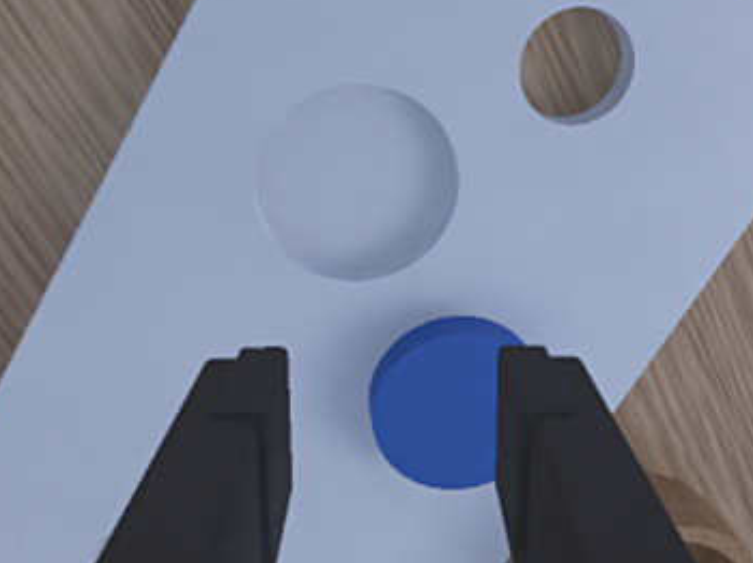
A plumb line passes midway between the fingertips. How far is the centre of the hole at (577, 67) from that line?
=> about 6.6 cm
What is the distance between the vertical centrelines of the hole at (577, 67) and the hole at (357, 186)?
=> about 5.4 cm
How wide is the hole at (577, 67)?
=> about 2.6 cm
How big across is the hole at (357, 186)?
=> about 4.6 cm
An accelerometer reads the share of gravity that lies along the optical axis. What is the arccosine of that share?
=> about 24 degrees
